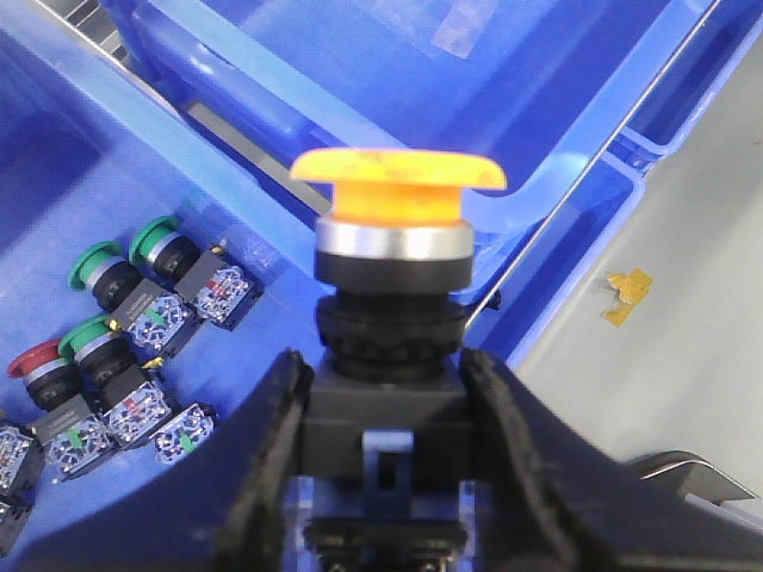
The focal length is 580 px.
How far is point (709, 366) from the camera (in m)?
1.098
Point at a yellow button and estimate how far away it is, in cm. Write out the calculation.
Position in the image: (396, 187)
Edges: (397, 226), (399, 151)
Size in pixels = sqrt((399 - 397)^2 + (226 - 151)^2) = 75 px
Actual size: about 1.3 cm
Depth = focal length * actual size / size in pixels = 580 * 1.3 / 75 = 10.1 cm
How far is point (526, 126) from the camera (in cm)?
42.3
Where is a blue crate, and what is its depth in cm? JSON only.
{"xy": [522, 84], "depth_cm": 43.5}
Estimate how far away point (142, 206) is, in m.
0.398
